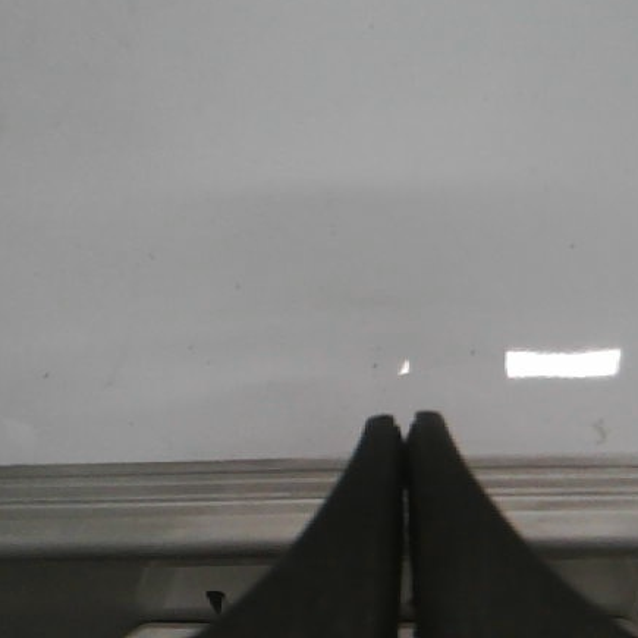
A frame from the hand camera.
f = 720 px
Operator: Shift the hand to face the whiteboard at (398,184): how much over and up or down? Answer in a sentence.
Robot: You'd go 0.1 cm left and 3.0 cm up.
